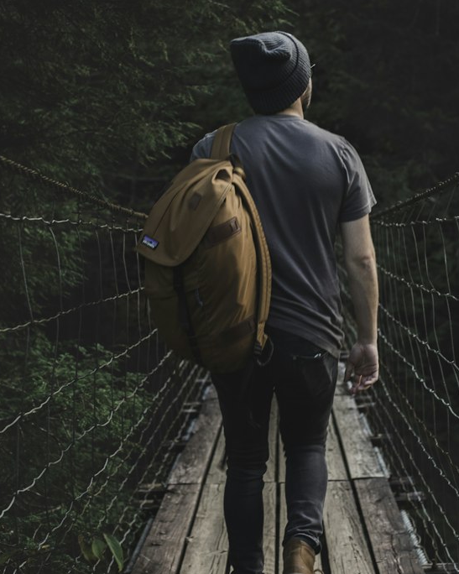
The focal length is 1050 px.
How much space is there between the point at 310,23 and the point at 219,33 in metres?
4.83

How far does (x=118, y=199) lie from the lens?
39.9 ft

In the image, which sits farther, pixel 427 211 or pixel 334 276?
pixel 427 211

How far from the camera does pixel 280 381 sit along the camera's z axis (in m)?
2.14

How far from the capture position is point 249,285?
198 centimetres

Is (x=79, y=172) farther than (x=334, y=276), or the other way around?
(x=79, y=172)

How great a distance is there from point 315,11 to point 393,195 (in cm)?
245

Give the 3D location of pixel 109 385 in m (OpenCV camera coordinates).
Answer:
(-0.62, 0.51, 5.58)

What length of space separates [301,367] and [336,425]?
2505mm

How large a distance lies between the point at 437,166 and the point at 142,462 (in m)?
4.72

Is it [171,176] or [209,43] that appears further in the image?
[171,176]

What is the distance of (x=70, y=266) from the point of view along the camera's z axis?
6.64 metres

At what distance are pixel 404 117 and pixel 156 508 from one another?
7.54 m

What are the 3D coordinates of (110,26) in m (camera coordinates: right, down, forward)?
(-0.65, -1.43, 5.72)

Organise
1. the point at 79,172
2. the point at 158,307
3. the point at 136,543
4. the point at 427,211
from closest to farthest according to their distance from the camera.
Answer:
the point at 158,307
the point at 136,543
the point at 79,172
the point at 427,211

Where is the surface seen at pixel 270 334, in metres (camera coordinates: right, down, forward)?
(0.08, 0.09, 2.11)

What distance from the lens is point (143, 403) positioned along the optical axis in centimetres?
564

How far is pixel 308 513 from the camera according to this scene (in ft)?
7.25

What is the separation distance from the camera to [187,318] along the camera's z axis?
78.6 inches

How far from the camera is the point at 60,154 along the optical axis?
591 centimetres

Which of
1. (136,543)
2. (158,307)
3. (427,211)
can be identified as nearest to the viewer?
(158,307)

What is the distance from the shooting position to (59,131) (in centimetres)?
580

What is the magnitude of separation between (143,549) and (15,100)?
3.28 m
